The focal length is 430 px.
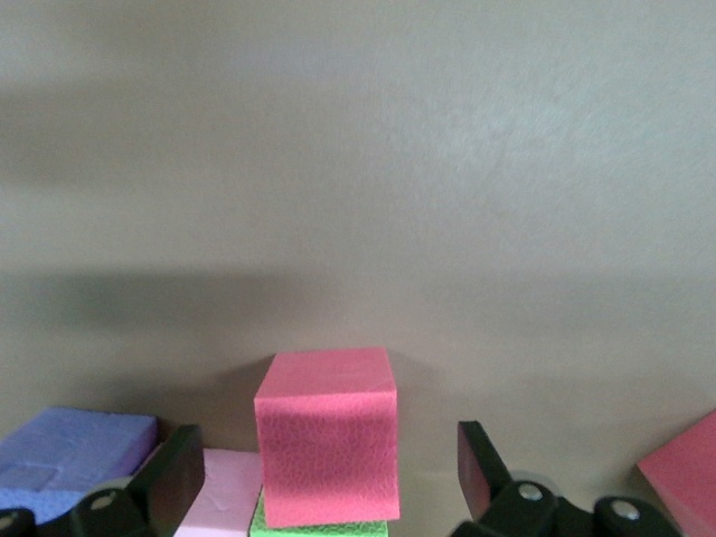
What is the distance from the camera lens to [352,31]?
21.0 centimetres

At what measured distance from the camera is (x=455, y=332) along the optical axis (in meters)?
0.235

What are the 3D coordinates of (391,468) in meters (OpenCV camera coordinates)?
(0.013, 0.082, 0.179)

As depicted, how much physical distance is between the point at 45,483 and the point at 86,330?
0.075m

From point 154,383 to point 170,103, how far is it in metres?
0.146

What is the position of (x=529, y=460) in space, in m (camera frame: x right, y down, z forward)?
(0.097, 0.109, 0.247)

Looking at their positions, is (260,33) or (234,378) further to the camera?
(234,378)

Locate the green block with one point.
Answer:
[319, 526]

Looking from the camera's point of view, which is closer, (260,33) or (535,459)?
(260,33)

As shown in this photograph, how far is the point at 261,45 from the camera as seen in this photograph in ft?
0.687

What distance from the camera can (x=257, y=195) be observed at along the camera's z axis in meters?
0.220

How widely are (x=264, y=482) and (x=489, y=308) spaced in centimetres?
14.0

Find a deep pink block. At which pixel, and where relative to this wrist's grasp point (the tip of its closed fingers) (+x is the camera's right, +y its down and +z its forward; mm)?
(327, 434), offset (-3, 7, 11)

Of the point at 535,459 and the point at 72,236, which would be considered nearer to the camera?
the point at 72,236

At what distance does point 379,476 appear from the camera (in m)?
0.179

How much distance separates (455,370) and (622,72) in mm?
177

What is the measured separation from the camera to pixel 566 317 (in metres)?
0.235

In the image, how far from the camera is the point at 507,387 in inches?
9.46

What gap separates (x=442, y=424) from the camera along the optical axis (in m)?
0.242
